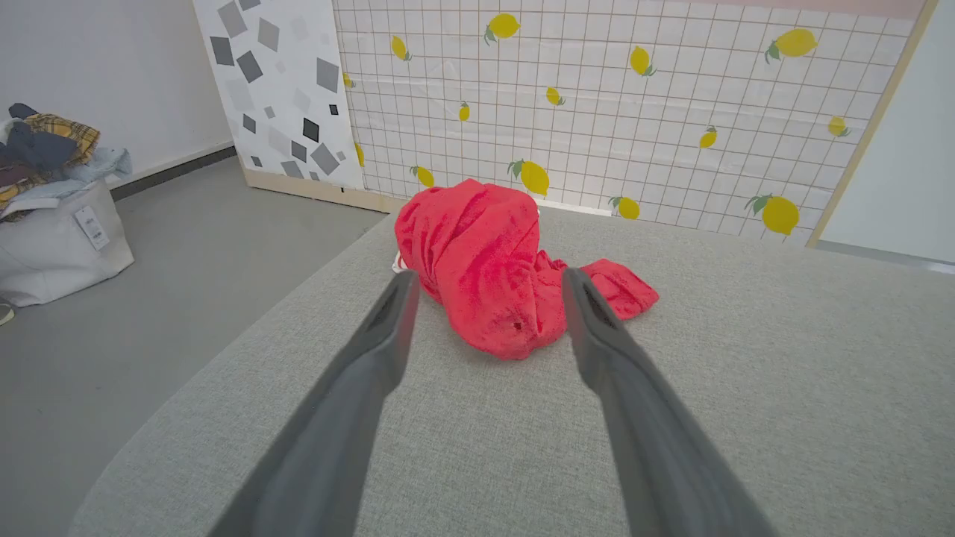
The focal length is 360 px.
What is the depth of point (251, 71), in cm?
112.7
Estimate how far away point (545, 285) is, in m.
0.283
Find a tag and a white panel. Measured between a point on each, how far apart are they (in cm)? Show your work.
Tag: at (92, 226), depth: about 91.1 cm
White panel: at (277, 90), depth: about 113.1 cm
Gap across the image: about 58.6 cm
Depth gap = 113.1 - 91.1 = 22.0 cm
Straight-line distance = sqrt(gap across the image^2 + depth gap^2) = sqrt(58.6^2 + 22.0^2) = 62.6 cm
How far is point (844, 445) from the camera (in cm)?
20.4
